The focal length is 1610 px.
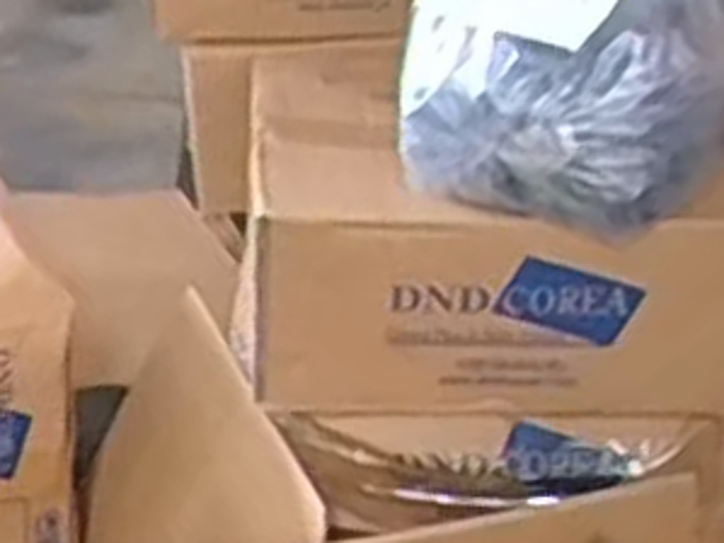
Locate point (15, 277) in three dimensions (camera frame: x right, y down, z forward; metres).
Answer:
(-0.244, 0.003, 1.123)

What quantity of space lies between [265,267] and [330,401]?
10.6 cm

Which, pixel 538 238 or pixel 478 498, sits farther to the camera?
pixel 478 498

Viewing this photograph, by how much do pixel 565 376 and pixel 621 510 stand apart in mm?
138

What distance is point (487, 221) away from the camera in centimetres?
95.3

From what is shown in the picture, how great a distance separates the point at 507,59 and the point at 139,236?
658 millimetres

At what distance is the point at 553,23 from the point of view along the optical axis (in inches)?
36.83

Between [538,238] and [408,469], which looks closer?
[538,238]

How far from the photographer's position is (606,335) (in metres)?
1.005

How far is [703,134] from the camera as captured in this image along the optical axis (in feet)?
3.134

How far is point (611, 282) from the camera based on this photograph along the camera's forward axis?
0.976 metres

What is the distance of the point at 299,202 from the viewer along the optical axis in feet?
3.352

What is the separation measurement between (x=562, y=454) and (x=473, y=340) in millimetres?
106

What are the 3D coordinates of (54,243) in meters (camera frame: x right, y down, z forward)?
(-0.296, -0.028, 1.539)

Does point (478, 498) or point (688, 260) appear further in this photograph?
point (478, 498)

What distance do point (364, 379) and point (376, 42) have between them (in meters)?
0.282

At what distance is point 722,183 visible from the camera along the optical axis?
0.966m

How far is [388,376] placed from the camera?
1.024m

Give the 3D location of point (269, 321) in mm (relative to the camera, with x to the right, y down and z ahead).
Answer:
(-58, 31, 1011)

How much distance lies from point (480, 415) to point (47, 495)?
0.333 m

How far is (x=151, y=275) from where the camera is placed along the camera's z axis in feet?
4.954
